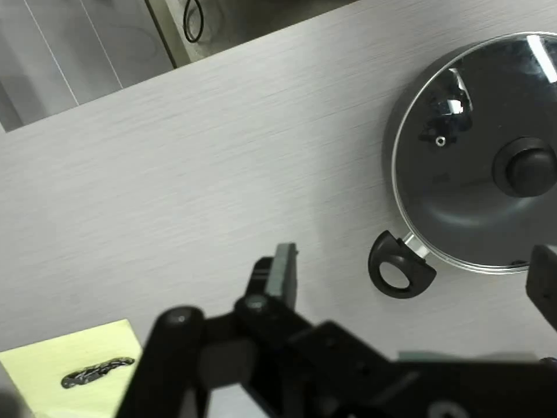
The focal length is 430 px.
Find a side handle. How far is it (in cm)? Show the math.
Location: (419, 276)
Endpoints: (379, 290), (412, 250)
Size in pixels = sqrt((412 - 379)^2 + (290 - 250)^2) = 52 px
Physical size: about 6.2 cm
Depth = focal length * physical size / size in pixels = 430 * 6.2 / 52 = 51.3 cm
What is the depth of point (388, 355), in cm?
66.8
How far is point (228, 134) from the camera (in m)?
0.549
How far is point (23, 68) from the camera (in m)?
0.685
